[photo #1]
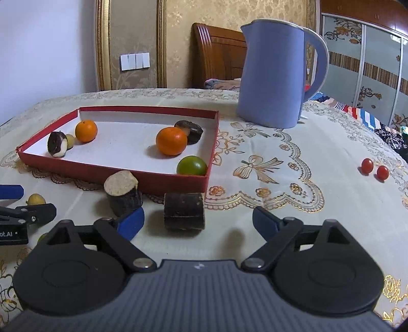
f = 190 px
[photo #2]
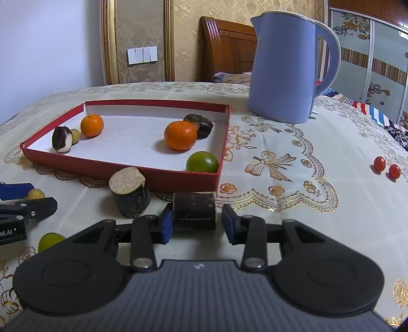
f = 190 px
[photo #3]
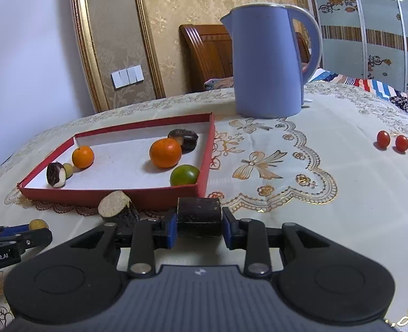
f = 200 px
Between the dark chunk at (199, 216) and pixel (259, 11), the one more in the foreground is the dark chunk at (199, 216).
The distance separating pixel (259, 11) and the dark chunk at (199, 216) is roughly 359 millimetres.
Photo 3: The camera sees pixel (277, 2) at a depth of 1527 millimetres.
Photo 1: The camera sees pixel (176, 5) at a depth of 898 millimetres.
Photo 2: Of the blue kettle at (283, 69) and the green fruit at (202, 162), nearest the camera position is the green fruit.
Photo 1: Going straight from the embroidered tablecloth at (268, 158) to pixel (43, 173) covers 338 millimetres.
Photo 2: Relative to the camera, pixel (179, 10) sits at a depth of 892 millimetres.
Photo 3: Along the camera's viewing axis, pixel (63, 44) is 706 millimetres out.
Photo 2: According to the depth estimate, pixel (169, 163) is 228 millimetres from the camera.
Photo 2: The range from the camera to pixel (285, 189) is 192 millimetres.
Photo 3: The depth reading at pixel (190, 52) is 1171 millimetres.
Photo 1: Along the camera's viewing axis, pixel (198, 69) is 1162 millimetres out.
